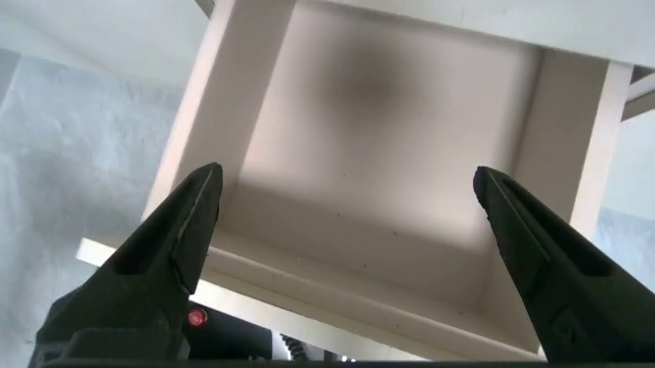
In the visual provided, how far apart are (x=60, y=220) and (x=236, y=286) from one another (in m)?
0.894

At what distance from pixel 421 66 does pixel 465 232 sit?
202 mm

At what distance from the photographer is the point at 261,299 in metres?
0.239

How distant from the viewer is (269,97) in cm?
43.1

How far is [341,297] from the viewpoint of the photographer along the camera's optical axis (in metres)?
0.273

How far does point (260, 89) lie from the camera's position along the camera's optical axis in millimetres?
412

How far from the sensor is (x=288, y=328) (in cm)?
23.1

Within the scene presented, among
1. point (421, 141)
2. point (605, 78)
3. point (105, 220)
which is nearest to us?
point (605, 78)

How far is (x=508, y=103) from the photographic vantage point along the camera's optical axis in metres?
0.383

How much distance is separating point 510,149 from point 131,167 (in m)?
0.865

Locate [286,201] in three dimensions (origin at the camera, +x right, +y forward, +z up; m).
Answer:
(-0.049, 0.415, -0.023)

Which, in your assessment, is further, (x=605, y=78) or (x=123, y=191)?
(x=123, y=191)

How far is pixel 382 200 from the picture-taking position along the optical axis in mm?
396

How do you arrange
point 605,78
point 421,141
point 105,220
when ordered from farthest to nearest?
point 105,220, point 421,141, point 605,78

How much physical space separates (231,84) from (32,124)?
917 mm

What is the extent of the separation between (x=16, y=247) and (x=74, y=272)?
0.187 m

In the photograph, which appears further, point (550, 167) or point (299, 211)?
point (299, 211)

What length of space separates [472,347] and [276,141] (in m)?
0.303

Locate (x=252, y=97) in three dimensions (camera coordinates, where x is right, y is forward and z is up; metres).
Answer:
(-0.087, 0.397, 0.102)

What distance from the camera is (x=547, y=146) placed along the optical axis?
312mm

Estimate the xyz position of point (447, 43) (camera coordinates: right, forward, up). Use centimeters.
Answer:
(14.4, 39.4, 16.6)

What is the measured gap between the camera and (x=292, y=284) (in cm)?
27.9

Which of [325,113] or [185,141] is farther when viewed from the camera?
[325,113]
